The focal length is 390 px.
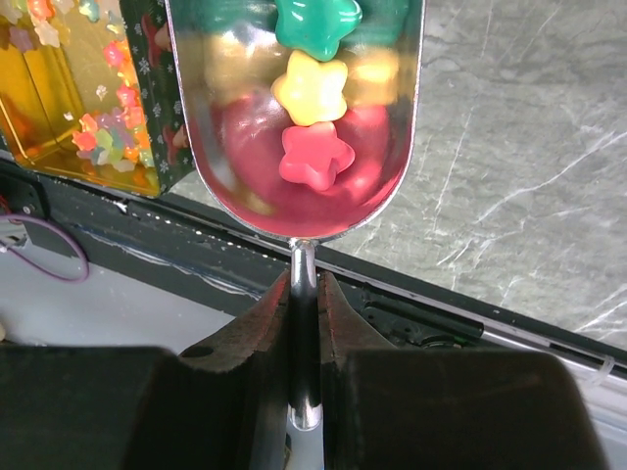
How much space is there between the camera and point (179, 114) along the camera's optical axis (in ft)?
1.090

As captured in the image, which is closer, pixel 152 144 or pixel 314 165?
pixel 314 165

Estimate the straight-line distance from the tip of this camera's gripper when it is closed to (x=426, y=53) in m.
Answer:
0.197

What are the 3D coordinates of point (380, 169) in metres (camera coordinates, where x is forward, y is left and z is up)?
(0.122, -0.019, 0.020)

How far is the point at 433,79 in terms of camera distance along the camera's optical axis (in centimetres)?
27.1

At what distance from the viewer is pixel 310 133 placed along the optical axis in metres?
0.118

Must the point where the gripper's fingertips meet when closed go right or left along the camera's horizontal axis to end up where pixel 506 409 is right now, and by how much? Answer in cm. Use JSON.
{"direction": "right", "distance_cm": 2.0}

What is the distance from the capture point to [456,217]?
12.80 inches

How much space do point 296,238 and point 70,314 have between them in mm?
655

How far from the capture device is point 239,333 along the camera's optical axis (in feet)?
0.284

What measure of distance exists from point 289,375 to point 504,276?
0.289 m

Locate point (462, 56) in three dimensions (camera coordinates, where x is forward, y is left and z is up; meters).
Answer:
(0.257, -0.096, 0.119)

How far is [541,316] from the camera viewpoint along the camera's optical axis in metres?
0.355

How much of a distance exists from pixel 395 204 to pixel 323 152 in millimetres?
225

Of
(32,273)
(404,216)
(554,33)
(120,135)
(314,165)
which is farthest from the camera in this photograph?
(32,273)

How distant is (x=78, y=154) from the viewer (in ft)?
1.270

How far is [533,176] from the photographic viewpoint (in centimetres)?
28.7

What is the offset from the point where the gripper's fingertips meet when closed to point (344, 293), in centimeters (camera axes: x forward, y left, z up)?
(25.8, -3.0, -4.5)

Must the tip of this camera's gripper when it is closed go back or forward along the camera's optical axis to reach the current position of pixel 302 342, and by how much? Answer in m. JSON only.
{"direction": "back", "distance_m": 0.038}

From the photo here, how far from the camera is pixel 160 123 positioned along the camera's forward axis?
31.0 cm

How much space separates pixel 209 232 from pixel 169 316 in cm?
18.2

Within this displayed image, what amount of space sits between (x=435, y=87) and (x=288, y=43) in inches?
7.54

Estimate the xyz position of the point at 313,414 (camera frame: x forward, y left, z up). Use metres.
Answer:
(0.108, 0.002, -0.051)

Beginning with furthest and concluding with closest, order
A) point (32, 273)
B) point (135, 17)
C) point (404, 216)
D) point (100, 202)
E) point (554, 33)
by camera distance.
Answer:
point (32, 273), point (100, 202), point (404, 216), point (135, 17), point (554, 33)

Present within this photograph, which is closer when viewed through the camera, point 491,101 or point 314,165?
point 314,165

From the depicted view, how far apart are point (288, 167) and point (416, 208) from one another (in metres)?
0.230

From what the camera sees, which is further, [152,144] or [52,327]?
[52,327]
